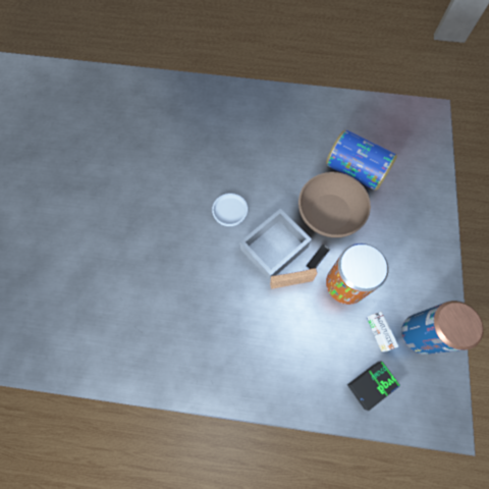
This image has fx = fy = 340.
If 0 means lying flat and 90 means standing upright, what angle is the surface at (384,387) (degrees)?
0
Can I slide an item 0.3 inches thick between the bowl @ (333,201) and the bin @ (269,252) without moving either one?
Yes
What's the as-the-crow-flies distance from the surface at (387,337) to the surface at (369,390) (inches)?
3.4
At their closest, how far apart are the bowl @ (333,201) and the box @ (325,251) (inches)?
0.7
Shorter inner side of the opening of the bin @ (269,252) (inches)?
2.6
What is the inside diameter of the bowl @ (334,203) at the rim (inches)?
4.8
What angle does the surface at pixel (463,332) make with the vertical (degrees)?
90
